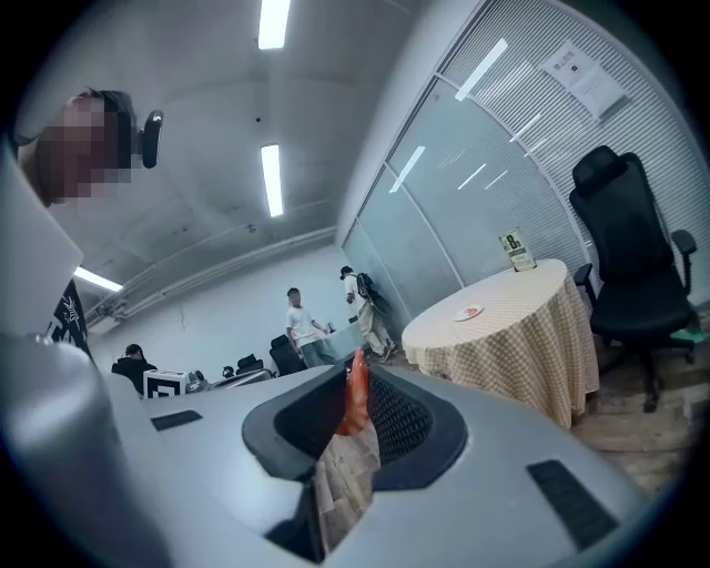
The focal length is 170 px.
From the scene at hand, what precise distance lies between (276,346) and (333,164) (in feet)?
11.323

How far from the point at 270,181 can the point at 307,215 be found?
1.592m

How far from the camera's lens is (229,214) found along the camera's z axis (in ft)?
8.466

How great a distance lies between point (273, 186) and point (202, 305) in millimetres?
2818

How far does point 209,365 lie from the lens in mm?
2416

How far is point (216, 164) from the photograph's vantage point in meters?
1.739

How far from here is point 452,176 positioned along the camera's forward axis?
121.5cm

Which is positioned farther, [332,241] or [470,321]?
[332,241]

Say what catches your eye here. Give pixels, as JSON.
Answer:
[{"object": "shrimp", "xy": [356, 392]}]

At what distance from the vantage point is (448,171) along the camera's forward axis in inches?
47.90

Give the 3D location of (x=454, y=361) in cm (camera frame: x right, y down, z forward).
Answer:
(37.0, 29.7, 54.6)

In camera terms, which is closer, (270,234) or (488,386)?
(488,386)

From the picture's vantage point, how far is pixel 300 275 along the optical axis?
350.2cm

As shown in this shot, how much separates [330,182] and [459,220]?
2.693m

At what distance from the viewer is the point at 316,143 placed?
7.369ft

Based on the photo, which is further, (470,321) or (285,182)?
(285,182)

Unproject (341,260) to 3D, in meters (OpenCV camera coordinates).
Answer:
(-0.348, -0.517, 3.839)

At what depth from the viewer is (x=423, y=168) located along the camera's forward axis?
141.3cm
